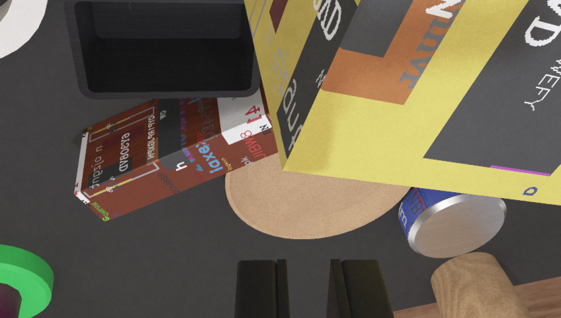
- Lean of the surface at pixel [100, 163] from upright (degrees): 0
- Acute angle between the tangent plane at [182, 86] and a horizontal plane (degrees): 90
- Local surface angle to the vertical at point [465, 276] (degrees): 4
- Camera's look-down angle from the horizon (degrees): 45
